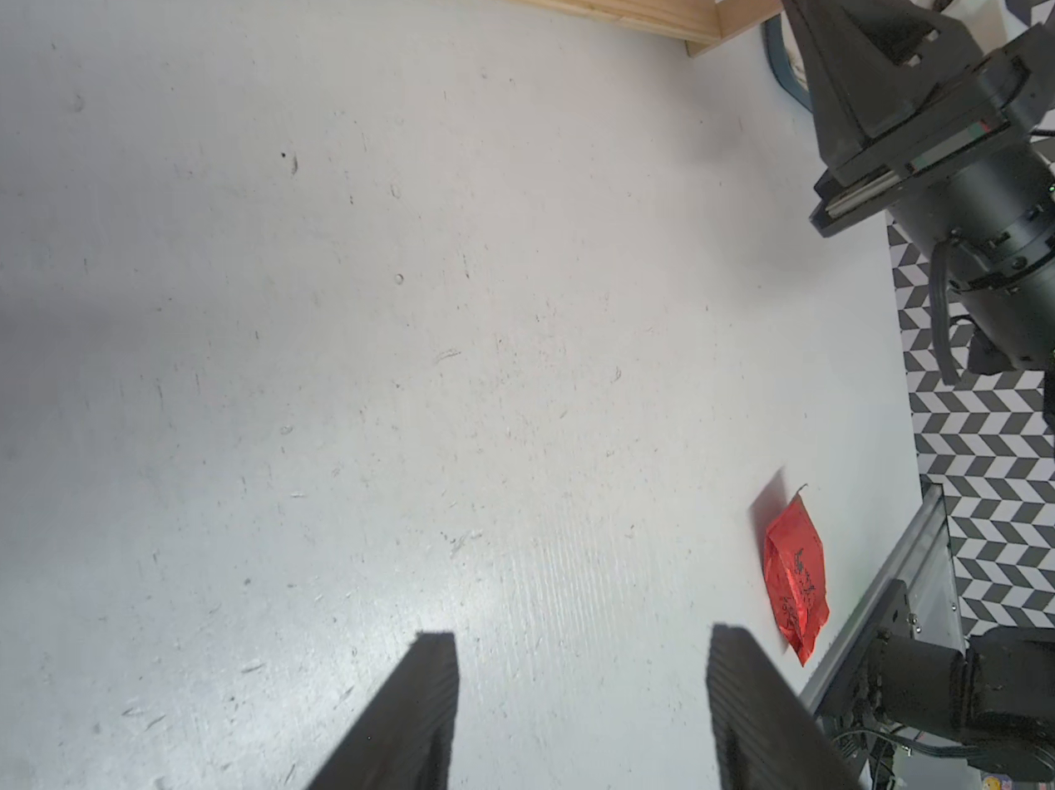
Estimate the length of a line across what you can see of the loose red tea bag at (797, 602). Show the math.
Real size ~ 10.4 cm
Edge pixels: (787, 505), (804, 666)
Size in pixels = sqrt((804 - 787)**2 + (666 - 505)**2) = 162 px
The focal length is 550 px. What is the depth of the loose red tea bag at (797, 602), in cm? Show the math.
Distance from the camera = focal length * real size / size in pixels = 550 * 10.4 / 162 = 35.3 cm
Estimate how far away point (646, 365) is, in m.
0.304
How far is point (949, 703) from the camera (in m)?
0.405
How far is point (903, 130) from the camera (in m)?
0.225
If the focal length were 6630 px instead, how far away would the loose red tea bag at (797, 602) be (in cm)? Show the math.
Distance from the camera = focal length * real size / size in pixels = 6630 * 10.4 / 162 = 425.6 cm
